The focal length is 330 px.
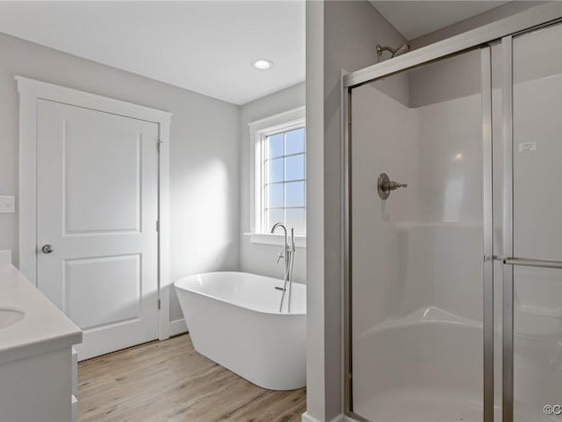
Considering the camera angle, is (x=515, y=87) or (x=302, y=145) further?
(x=302, y=145)

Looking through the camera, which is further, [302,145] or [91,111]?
[302,145]

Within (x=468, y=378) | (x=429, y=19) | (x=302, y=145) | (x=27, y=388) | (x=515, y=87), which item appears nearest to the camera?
(x=27, y=388)

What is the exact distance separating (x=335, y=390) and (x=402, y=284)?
2.50 ft

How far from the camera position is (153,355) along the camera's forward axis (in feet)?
9.15

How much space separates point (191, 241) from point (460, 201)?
2463mm

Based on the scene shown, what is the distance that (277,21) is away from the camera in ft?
7.12

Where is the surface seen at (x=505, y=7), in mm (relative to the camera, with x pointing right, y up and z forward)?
(1372, 1244, 2010)

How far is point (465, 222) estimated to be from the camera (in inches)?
78.5

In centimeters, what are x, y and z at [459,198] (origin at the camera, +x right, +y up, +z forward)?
(108, 7, 199)

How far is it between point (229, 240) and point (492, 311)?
277 cm

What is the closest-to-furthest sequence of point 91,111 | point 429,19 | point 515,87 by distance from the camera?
1. point 515,87
2. point 429,19
3. point 91,111

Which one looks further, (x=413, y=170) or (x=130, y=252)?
(x=130, y=252)

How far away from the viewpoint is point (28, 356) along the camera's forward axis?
2.32 feet

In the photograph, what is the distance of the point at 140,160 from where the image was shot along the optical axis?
302 cm

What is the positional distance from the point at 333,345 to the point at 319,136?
1.09 meters

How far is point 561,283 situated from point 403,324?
0.94 m

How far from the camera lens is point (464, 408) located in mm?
1812

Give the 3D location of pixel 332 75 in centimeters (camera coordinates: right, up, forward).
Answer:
(27, 71, 174)

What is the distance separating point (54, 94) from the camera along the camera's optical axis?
256 cm

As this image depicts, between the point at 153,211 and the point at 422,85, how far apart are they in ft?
8.00

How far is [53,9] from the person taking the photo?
2.09 meters

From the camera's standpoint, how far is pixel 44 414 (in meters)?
0.72
